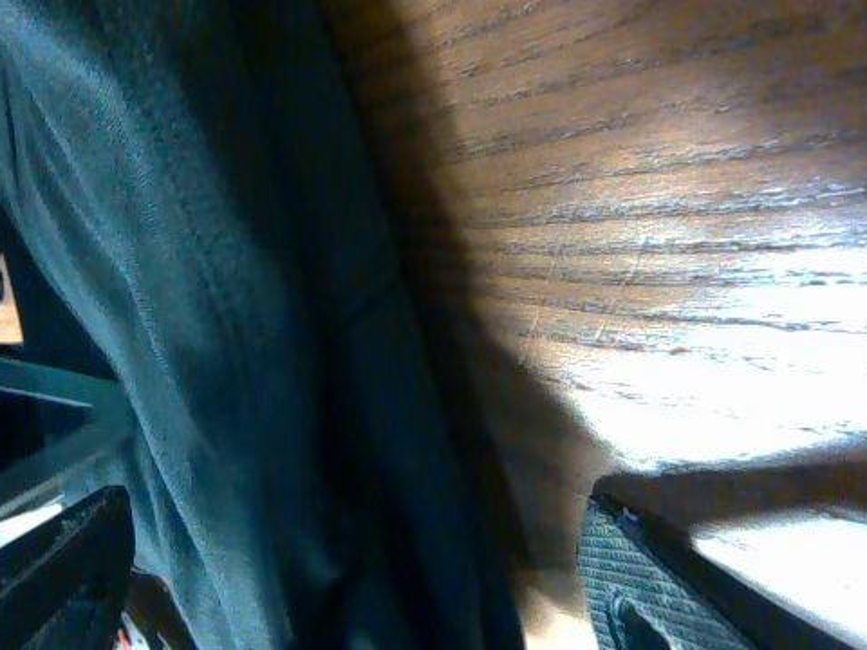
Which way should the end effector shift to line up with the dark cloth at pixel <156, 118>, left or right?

left

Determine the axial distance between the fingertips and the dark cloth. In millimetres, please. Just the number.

26

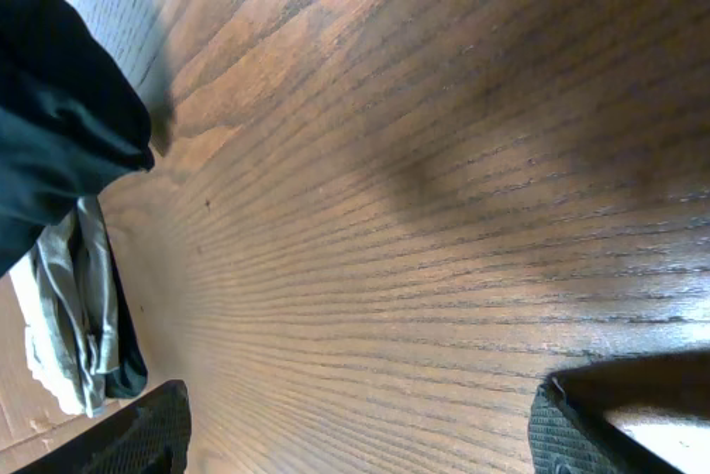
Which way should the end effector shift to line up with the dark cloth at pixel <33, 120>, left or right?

left

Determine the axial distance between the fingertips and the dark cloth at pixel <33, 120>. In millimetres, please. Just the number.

115

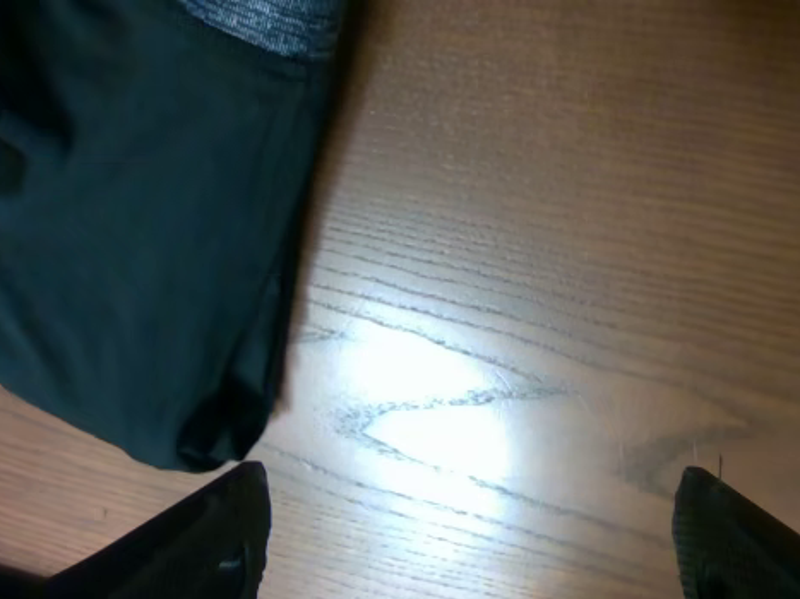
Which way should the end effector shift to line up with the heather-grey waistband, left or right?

left

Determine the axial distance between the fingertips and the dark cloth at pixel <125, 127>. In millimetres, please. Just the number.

184

